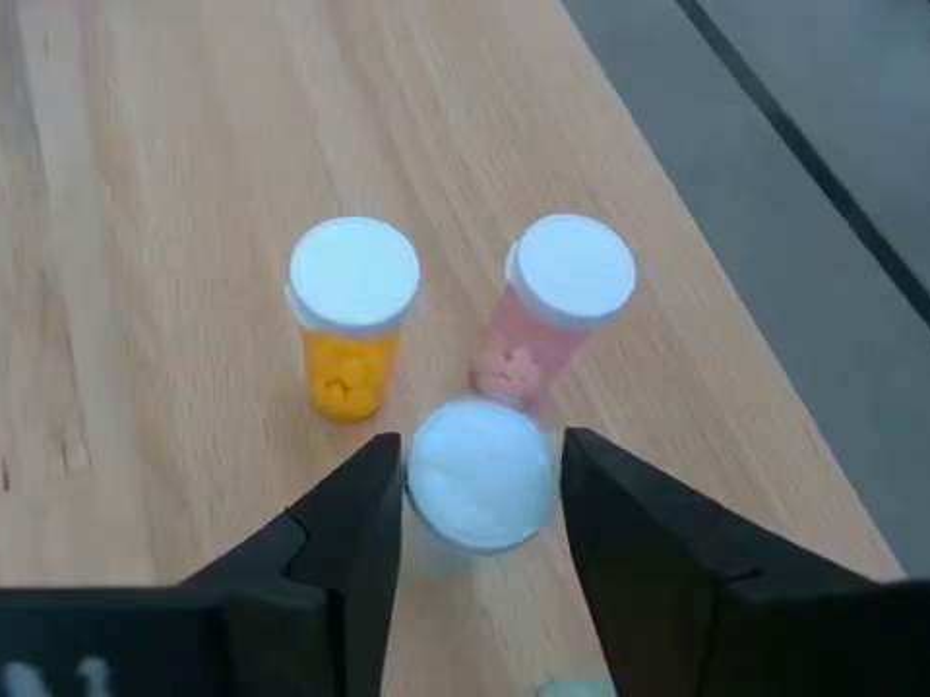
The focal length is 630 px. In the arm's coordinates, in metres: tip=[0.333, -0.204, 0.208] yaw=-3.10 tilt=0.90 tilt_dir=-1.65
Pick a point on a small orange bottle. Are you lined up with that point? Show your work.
Small orange bottle: pixel (351, 289)
Spot straight below the gripper: (483, 459)
Gap right in the image ~ -0.025 m
Gap up in the image ~ 0.034 m
Image right, in the arm's axes = (cos(yaw), sin(yaw)) = (cos(-3.10), sin(-3.10)) = (-0.999, -0.042)
Image up, in the arm's axes = (-sin(yaw), cos(yaw)) = (0.042, -0.999)
Move = gap right * image right + gap up * image up = -0.025 * (-0.999, -0.042) + 0.034 * (0.042, -0.999) = (0.026, -0.033) m
Goal = tip + move = (0.333, -0.204) + (0.026, -0.033) = (0.359, -0.237) m
Length of the move = sqrt(0.026**2 + (-0.033)**2) = 0.042 m
Lined up (within 0.02 m)? 0.042 >= 0.02, so no
